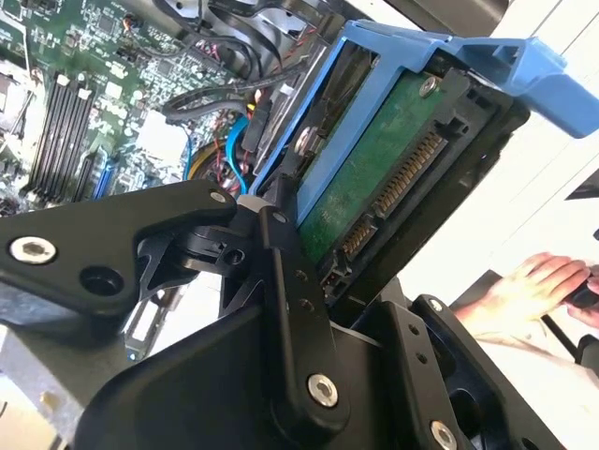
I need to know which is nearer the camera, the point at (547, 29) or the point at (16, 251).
The point at (16, 251).

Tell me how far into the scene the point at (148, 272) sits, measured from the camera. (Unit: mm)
94 mm.

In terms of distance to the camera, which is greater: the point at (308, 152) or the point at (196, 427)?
The point at (308, 152).

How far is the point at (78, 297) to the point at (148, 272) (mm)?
32 mm.

